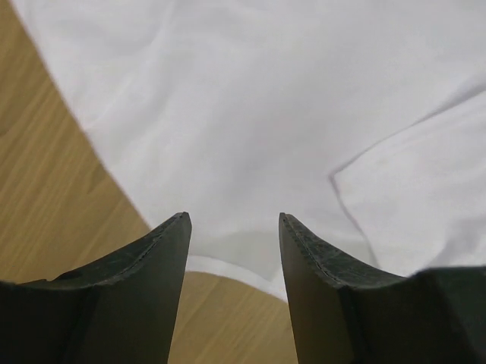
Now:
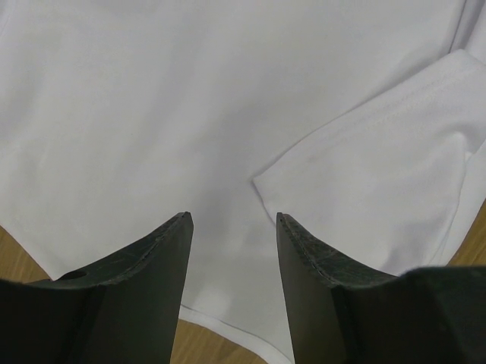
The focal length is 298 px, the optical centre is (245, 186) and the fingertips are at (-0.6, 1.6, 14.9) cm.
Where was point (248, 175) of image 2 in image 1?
[328, 173]
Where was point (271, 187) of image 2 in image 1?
[347, 183]
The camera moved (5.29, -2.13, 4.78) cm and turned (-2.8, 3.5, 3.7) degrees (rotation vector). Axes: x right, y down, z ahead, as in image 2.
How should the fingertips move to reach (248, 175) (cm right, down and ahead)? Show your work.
Same point in image 1: (328, 173)
Lens distortion: small
Corrected for the turn = (328, 173) rotated by (2.8, -3.5, -3.7) degrees = (308, 154)
Disparity in x = 308 − 248 = 60 px
Pixels from centre = 308 − 245 = 63 px
Depth = (focal length × move right − pixels from centre × move ahead) / disparity = (298 × 5.29 − 63 × 4.78) / 60 = (1576.42 − 301.14) / 60 = 1275.28 / 60 = 21.3 cm
Right of the camera = (x − centre x) × depth / focal length = (248 − 245) × 21.3 / 298 = 0.2 cm
Down from the camera = (y − centre y) × depth / focal length = (175 − 186) × 21.3 / 298 = -0.8 cm
Offset = (right, down, depth) − fingertips = (0.2, -0.8, 21.3) − (-0.6, 1.6, 14.9) = (0.8, -2.4, 6.4) cm
Would the fingertips close on that exact spot? no
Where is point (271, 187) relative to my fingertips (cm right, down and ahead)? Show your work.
Same point in image 1: (347, 183)
Lens distortion: small
Corrected for the turn = (347, 183) rotated by (2.8, -3.5, -3.7) degrees = (326, 163)
Disparity in x = 326 − 271 = 55 px
Pixels from centre = 326 − 245 = 81 px
Depth = (focal length × move right − pixels from centre × move ahead) / disparity = (298 × 5.29 − 81 × 4.78) / 55 = (1576.42 − 387.18) / 55 = 1189.24 / 55 = 21.6 cm
Right of the camera = (x − centre x) × depth / focal length = (271 − 245) × 21.6 / 298 = 1.9 cm
Down from the camera = (y − centre y) × depth / focal length = (187 − 186) × 21.6 / 298 = 0.1 cm
Offset = (right, down, depth) − fingertips = (1.9, 0.1, 21.6) − (-0.6, 1.6, 14.9) = (2.5, -1.5, 6.7) cm
Would the fingertips close on that exact spot? no
